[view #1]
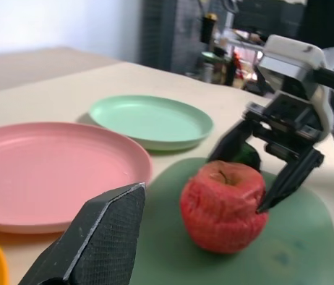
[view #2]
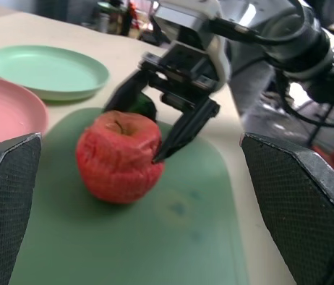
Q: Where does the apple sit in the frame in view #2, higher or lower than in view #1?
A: Higher
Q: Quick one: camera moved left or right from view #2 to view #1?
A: Left
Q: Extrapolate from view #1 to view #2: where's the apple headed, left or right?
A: Left
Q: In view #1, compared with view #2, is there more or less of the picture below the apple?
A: Less
